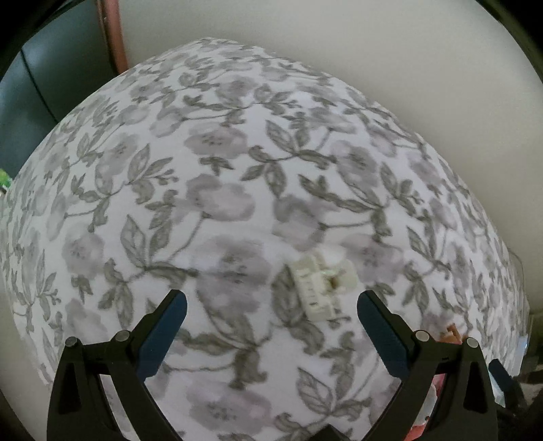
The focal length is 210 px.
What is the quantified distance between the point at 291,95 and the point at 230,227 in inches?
9.01

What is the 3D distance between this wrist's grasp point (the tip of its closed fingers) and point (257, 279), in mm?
42

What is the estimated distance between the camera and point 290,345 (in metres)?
0.155

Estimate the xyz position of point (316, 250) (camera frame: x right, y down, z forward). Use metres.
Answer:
(0.042, 0.016, 0.186)

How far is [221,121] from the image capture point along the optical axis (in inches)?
9.04

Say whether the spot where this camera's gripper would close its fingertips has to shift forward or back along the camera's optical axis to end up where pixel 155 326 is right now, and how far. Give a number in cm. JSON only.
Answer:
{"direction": "back", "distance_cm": 5.9}

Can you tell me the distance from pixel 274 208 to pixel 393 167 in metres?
0.184

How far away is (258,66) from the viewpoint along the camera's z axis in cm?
29.5

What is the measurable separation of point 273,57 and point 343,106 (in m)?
0.200

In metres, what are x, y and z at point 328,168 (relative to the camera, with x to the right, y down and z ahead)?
(0.065, -0.073, 0.222)

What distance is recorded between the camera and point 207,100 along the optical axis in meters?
0.243

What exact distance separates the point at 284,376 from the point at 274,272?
0.092 metres

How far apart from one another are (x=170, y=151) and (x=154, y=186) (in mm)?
48

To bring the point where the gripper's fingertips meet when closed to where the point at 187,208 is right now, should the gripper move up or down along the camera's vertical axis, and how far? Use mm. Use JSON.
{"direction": "up", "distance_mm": 58}

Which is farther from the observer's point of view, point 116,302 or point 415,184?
point 415,184

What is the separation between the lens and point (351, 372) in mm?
150

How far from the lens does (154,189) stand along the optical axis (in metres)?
0.188

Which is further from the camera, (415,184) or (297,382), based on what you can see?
(415,184)

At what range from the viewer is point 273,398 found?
137 mm

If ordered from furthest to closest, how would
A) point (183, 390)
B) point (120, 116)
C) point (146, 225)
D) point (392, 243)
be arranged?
point (120, 116) → point (392, 243) → point (146, 225) → point (183, 390)

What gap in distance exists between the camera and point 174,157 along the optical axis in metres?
0.203

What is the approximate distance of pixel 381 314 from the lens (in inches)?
3.13

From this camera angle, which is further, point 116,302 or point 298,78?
point 298,78

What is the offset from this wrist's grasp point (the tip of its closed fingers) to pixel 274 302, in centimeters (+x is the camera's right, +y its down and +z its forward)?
(0.4, 2.3, 3.6)

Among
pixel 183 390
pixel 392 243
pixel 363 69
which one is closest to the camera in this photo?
pixel 183 390

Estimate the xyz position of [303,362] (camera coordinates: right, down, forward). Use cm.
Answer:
(2.8, 10.9, 15.1)

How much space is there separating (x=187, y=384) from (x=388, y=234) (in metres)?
0.245
